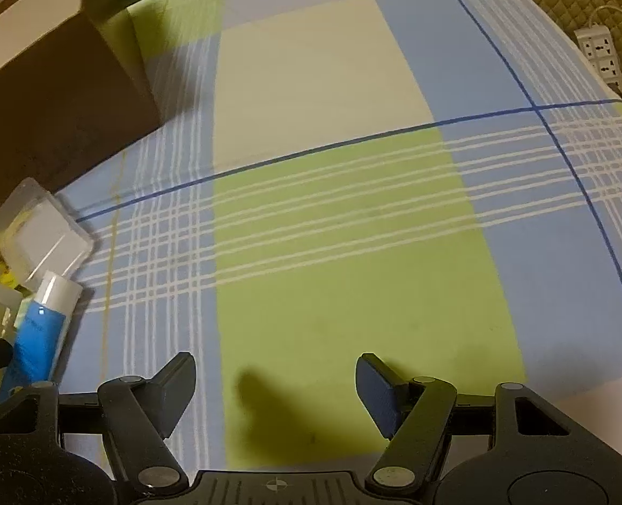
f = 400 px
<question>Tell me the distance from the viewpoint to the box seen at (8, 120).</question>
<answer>20.6 cm</answer>
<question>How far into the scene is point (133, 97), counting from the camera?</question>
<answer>25.0 cm</answer>
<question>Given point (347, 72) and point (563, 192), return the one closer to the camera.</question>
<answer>point (563, 192)</answer>
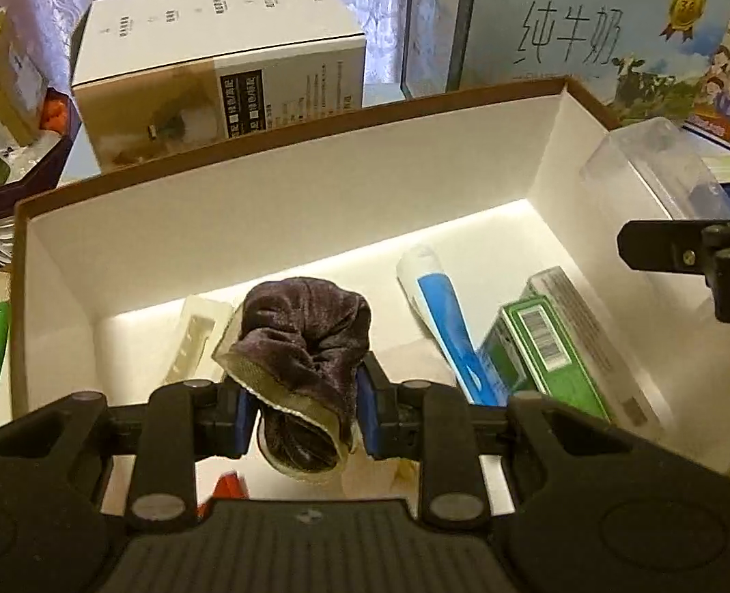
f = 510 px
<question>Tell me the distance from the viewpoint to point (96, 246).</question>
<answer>24.9 cm</answer>
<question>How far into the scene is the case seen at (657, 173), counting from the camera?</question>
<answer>17.5 cm</answer>
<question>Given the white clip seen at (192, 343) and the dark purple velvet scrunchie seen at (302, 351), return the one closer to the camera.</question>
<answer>the dark purple velvet scrunchie</answer>
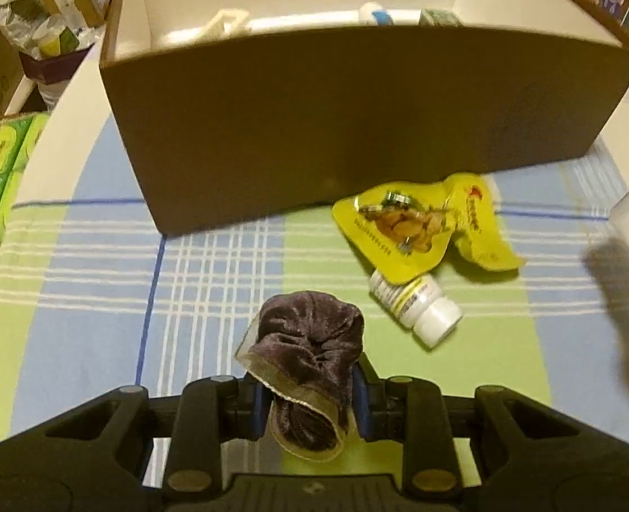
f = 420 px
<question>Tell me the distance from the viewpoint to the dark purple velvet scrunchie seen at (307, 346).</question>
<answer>13.3 cm</answer>
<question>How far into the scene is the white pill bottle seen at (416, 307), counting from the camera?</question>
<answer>19.6 cm</answer>
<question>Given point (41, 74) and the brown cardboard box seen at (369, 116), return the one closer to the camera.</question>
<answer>the brown cardboard box seen at (369, 116)</answer>
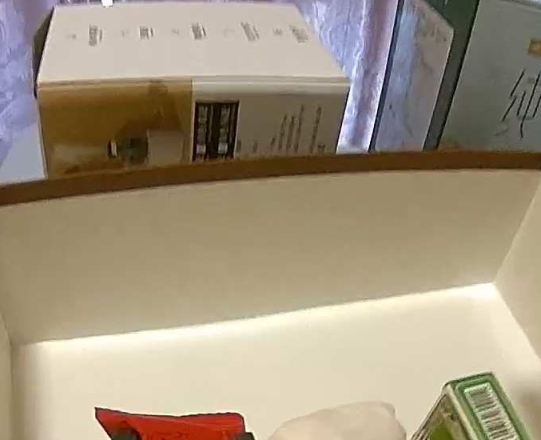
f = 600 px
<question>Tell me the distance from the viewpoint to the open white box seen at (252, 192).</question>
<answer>30.2 cm</answer>
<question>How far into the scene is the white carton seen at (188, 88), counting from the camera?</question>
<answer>32.4 cm</answer>
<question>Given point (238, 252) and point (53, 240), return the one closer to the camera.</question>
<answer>point (53, 240)</answer>
